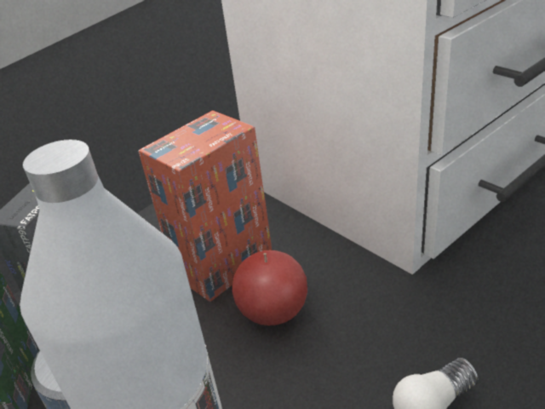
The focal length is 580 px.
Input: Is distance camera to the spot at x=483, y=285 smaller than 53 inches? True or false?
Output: true
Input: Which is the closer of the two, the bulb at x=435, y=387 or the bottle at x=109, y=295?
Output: the bottle
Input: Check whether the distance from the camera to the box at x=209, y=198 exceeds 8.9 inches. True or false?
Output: true
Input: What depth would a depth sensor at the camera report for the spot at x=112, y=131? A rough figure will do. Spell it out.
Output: one hundred two inches
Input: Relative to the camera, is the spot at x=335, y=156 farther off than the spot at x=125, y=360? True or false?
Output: true
